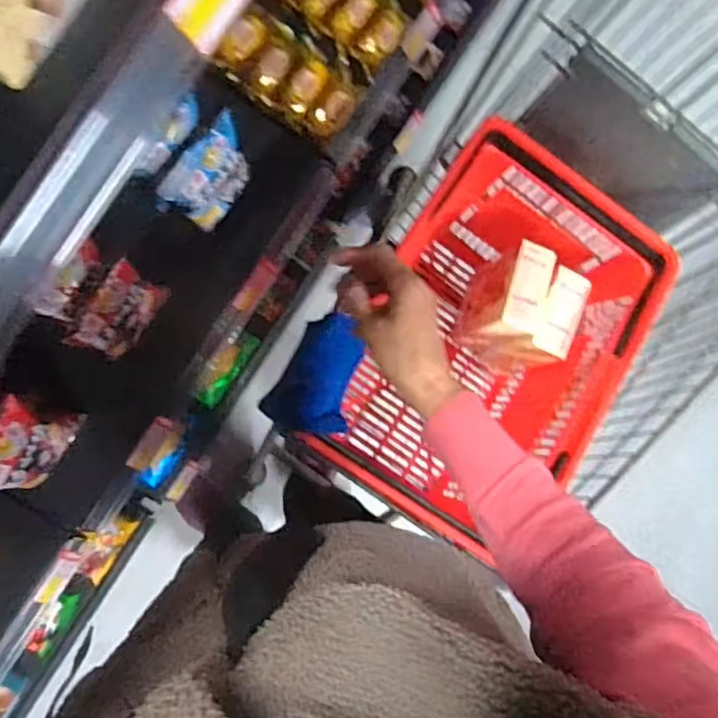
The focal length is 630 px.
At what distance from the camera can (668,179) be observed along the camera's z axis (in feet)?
2.802

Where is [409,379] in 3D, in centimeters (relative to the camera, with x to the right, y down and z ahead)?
(3.8, 1.7, 49.1)

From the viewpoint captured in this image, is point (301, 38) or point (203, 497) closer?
point (301, 38)

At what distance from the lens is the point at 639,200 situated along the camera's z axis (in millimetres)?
886

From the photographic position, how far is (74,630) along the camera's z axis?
1145 millimetres

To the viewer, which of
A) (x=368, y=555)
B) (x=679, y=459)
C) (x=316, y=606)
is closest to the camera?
(x=316, y=606)

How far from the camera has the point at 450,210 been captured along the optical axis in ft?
2.916

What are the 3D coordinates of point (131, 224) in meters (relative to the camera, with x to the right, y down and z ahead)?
(-0.365, -0.211, 1.006)

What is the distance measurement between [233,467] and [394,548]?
806 mm

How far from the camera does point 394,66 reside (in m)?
0.985

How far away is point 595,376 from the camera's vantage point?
0.791 metres

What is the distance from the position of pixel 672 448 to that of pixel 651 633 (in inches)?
67.59

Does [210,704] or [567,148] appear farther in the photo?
[567,148]

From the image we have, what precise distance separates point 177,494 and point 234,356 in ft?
1.000

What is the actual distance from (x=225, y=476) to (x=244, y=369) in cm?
22.6

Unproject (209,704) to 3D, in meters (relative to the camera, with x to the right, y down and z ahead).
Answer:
(-0.067, 0.153, 0.271)

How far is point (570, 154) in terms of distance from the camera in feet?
2.914

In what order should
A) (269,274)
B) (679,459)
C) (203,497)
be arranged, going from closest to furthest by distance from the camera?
(269,274) < (203,497) < (679,459)

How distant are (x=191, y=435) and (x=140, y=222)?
0.433 metres

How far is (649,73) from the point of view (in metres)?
0.778

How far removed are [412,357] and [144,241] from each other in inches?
27.21

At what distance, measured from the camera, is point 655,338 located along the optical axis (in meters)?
0.901
